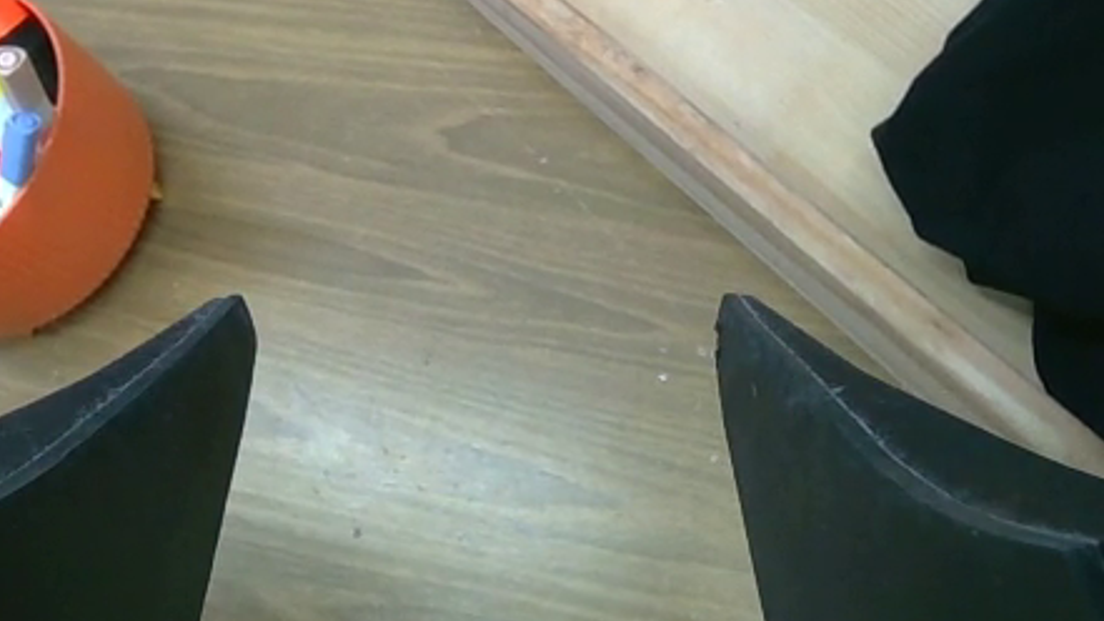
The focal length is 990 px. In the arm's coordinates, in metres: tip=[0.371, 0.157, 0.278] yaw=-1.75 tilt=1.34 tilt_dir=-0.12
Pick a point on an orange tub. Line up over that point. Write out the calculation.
Orange tub: at (66, 236)
Spot straight below the gripper: (655, 541)
Gap right in the picture ≈ -0.238 m
Gap up in the picture ≈ 0.124 m
Picture right, in the arm's axes = (cos(yaw), sin(yaw)) = (cos(-1.75), sin(-1.75)) = (-0.178, -0.984)
Picture up, in the arm's axes = (-sin(yaw), cos(yaw)) = (0.984, -0.178)
Move = gap right · picture right + gap up · picture up = -0.238 · (-0.178, -0.984) + 0.124 · (0.984, -0.178) = (0.164, 0.212) m
Target = tip + move = (0.371, 0.157) + (0.164, 0.212) = (0.535, 0.369) m
Length of the move = √(0.164² + 0.212²) = 0.268 m
Lined up before the move (within 0.02 m)? 0.268 ≥ 0.02, so no
